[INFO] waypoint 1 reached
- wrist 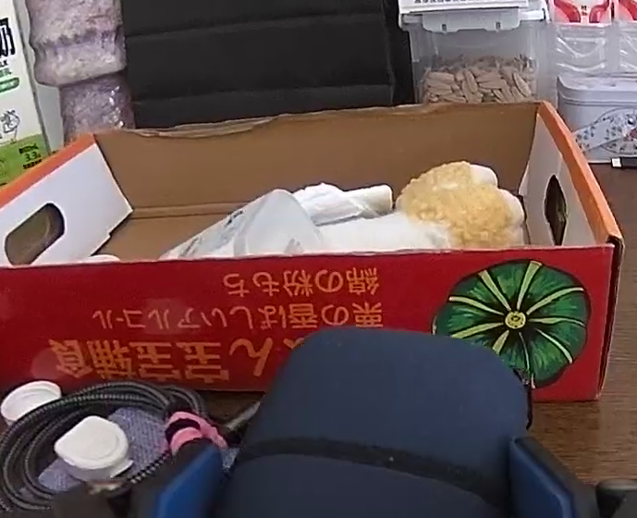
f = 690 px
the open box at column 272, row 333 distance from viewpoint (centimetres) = 26.8
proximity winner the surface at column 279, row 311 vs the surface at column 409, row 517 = surface at column 409, row 517
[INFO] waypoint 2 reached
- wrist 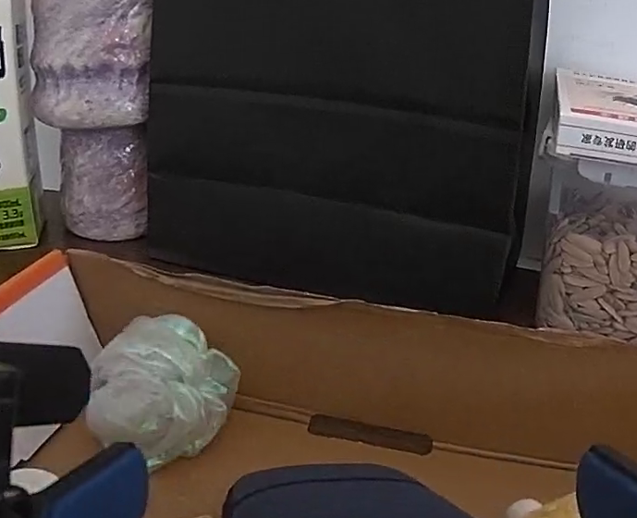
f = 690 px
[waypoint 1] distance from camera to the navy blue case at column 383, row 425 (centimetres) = 12.7
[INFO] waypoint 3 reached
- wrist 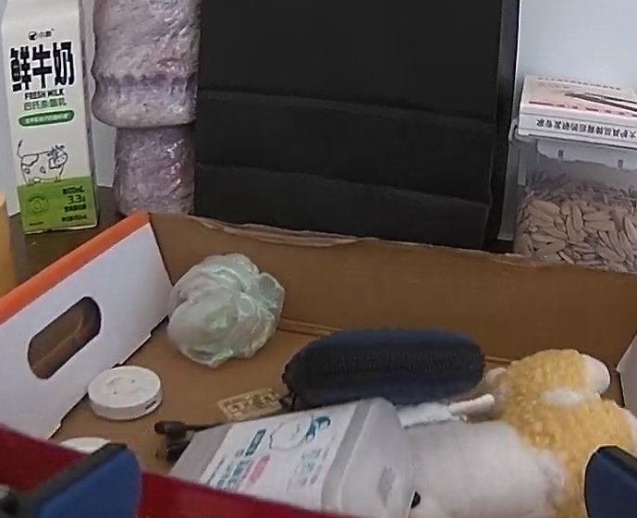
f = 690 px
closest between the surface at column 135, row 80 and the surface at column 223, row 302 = surface at column 223, row 302
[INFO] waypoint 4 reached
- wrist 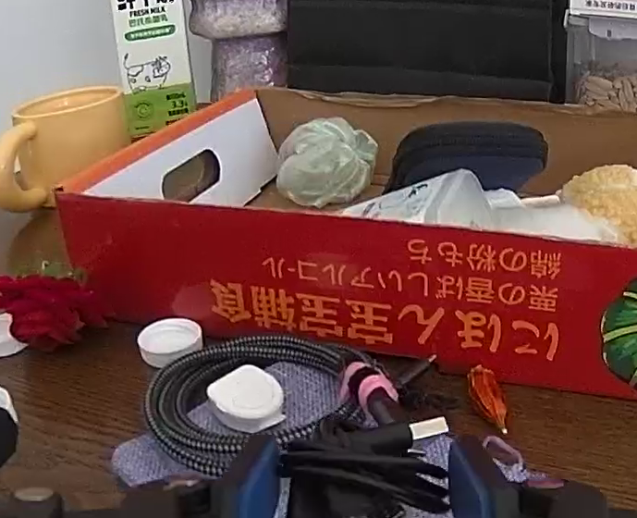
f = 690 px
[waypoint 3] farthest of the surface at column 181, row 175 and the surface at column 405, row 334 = surface at column 181, row 175
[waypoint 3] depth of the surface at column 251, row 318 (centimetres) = 39.0
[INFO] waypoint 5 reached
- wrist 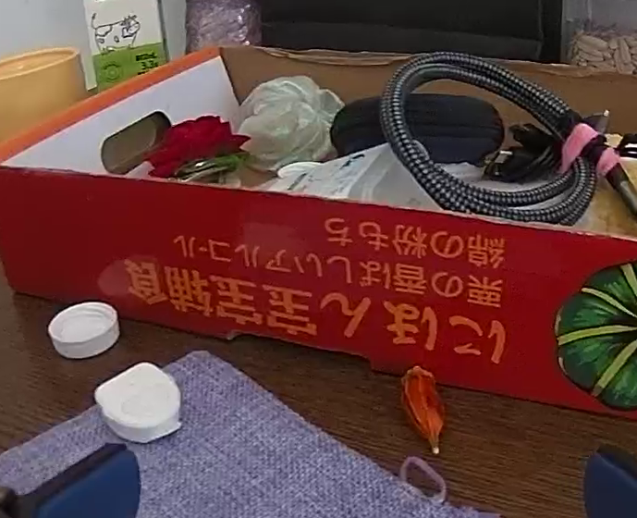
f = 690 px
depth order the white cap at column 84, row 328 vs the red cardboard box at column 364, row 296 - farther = white cap
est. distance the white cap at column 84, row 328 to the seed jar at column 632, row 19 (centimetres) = 42.9
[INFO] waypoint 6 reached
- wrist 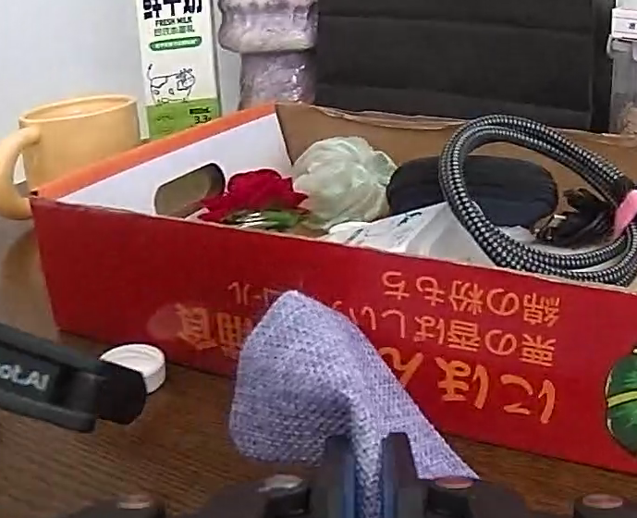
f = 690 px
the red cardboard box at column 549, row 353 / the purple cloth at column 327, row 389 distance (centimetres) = 8.8
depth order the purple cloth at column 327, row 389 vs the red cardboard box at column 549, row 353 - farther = red cardboard box
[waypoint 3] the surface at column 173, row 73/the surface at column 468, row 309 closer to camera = surface at column 468, row 309
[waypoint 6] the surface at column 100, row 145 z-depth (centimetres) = 48.5
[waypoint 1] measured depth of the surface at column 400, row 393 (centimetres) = 13.5
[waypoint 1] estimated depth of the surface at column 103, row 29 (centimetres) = 62.2
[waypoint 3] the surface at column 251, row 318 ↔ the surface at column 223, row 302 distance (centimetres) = 1.9
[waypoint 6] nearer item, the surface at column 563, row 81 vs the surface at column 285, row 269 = surface at column 285, row 269
